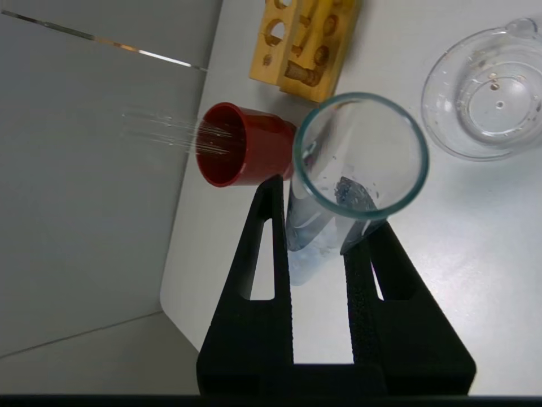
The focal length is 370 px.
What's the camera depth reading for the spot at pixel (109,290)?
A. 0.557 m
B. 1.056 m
A.
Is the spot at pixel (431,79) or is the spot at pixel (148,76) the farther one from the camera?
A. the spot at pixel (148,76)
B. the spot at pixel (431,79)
A.
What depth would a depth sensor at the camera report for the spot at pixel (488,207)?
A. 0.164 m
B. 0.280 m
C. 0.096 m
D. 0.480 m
B.
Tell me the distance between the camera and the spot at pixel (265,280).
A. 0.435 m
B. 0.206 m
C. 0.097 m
A.
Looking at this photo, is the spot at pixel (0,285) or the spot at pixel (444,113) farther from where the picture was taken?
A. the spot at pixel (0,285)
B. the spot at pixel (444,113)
A.
